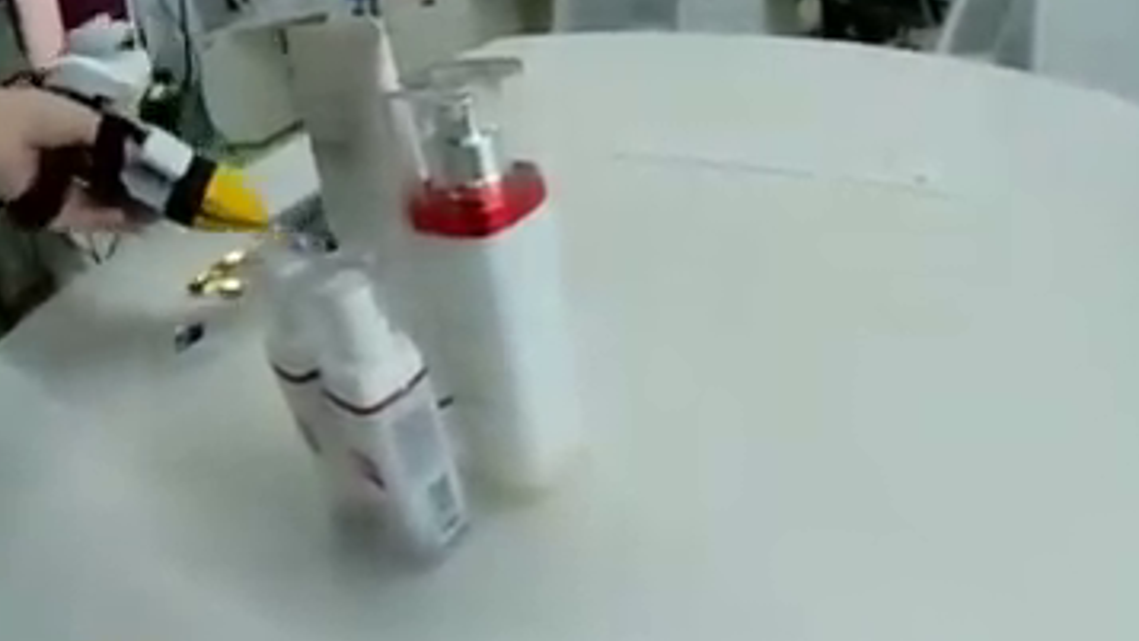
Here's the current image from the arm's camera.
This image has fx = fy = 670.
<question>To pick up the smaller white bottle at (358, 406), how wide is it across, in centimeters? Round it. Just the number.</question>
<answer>4</answer>
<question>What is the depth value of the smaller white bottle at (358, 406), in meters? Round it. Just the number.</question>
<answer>0.20</answer>
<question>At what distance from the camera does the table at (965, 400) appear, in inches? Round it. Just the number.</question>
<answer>10</answer>
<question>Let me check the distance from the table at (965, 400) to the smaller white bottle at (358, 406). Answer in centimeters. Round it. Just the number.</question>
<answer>27</answer>
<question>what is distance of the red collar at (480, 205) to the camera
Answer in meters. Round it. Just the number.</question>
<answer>0.20</answer>
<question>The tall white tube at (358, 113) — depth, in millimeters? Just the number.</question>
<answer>208</answer>
